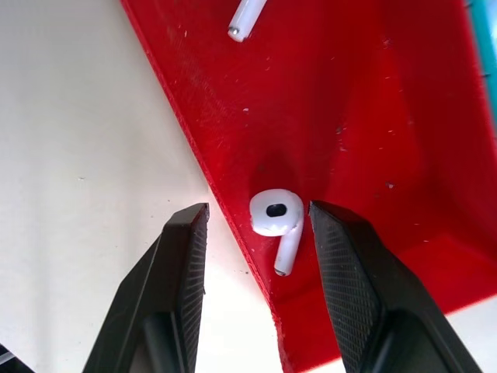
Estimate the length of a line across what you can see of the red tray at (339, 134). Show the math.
Actual size ≈ 8.7 cm
Opposite edges: (210, 187), (481, 77)
Size in the image = √((481 - 210)² + (187 - 77)²) = 292 px
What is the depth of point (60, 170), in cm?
11.5
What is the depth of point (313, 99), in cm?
10.6
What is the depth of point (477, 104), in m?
0.083
